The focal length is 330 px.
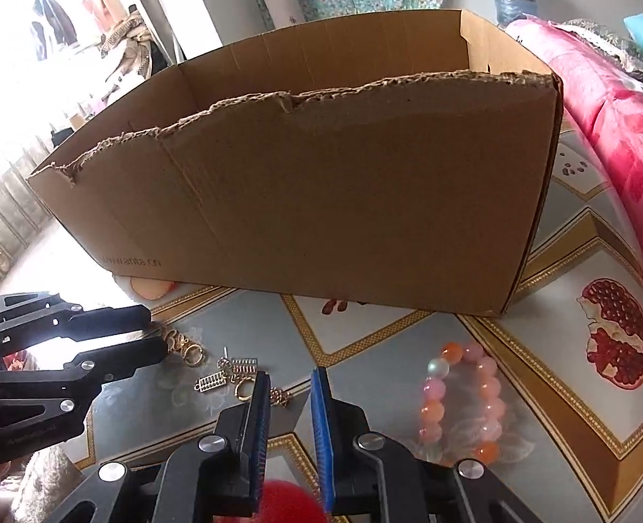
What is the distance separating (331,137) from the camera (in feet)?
0.316

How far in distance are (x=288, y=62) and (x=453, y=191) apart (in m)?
0.254

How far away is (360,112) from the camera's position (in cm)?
8.7

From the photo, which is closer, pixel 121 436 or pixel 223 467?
pixel 223 467

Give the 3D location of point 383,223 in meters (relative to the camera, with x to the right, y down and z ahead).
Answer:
(0.023, -0.014, 0.119)

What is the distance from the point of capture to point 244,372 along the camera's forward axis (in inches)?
5.95

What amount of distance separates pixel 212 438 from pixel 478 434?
0.100 meters

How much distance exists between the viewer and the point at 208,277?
19.0 cm

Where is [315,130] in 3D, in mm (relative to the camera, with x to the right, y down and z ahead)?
(-1, -40, 96)

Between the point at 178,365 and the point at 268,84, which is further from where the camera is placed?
the point at 268,84

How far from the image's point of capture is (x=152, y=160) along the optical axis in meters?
0.121

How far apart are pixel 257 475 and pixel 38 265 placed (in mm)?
2037

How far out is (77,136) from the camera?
0.200 metres

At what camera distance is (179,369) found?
16.1 cm

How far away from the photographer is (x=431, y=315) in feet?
0.497

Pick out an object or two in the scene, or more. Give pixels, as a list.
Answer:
- bead bracelet (462,402)

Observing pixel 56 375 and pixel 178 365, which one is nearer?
pixel 56 375

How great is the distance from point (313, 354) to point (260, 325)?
0.035 meters
